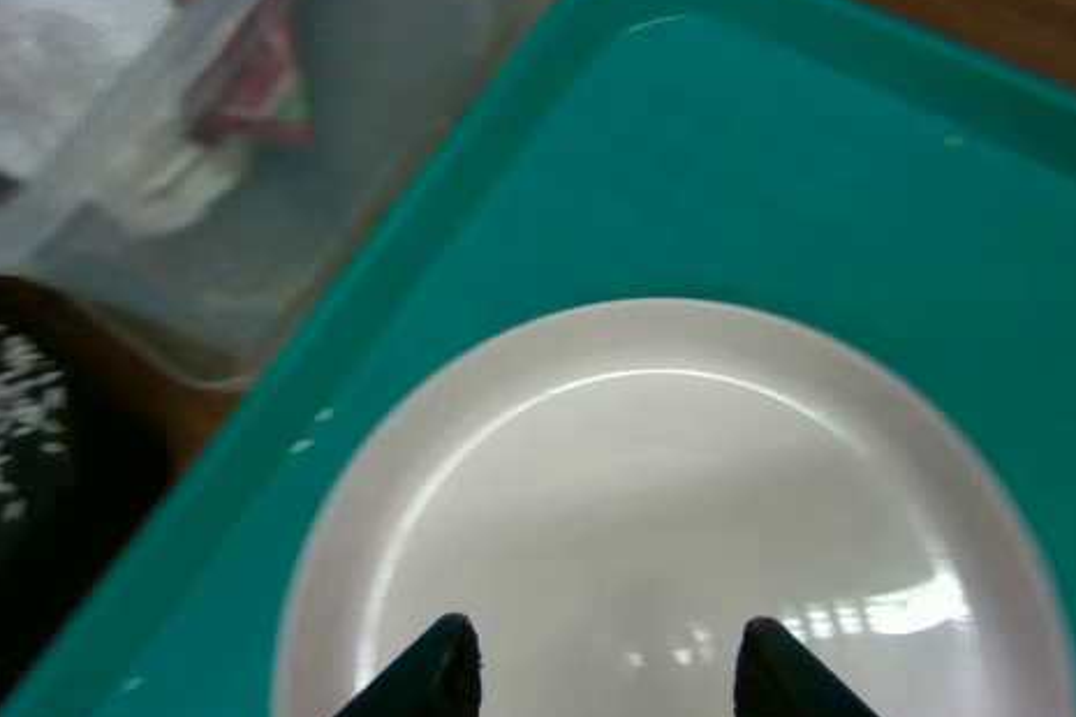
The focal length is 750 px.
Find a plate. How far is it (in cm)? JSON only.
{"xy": [665, 472], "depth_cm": 20.4}
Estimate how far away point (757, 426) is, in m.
0.202
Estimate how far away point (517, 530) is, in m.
0.209
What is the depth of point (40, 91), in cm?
24.4
